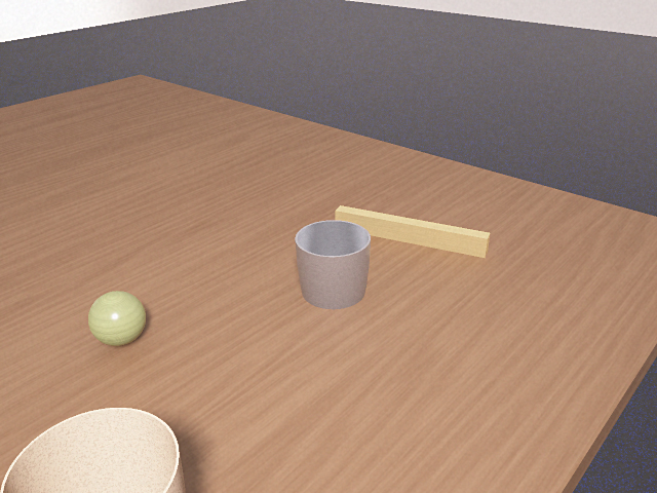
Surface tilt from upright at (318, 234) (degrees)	1°
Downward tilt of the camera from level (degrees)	30°
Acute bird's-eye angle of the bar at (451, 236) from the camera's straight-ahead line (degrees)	66°
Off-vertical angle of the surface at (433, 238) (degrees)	0°
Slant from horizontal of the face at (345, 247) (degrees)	87°
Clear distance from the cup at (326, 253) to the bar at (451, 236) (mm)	71 mm
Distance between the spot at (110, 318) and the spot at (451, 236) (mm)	298 mm
